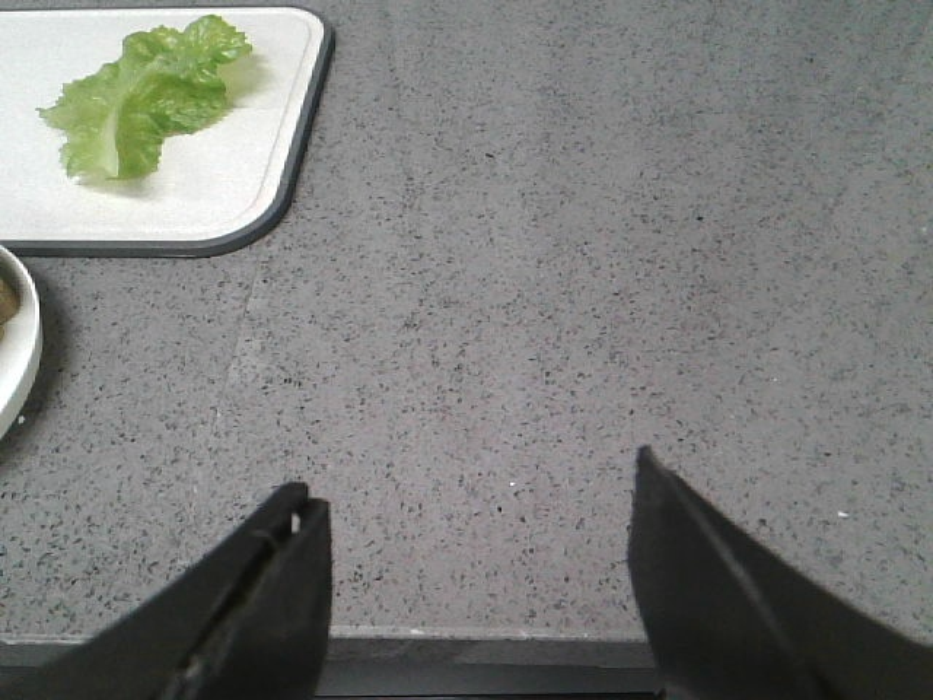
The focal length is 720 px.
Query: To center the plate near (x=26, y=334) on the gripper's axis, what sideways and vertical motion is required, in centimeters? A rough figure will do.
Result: Left by 21cm, down by 5cm.
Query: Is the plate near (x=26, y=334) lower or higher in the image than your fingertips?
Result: Higher.
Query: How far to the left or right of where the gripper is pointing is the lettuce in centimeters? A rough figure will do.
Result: Left by 19cm.
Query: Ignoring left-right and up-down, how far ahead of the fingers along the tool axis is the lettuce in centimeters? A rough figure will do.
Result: 37cm.
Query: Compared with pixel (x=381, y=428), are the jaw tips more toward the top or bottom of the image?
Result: Bottom.
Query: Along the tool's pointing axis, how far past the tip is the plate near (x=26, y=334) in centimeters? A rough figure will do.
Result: 22cm.
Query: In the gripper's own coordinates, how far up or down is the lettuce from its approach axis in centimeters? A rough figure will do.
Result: Up by 5cm.
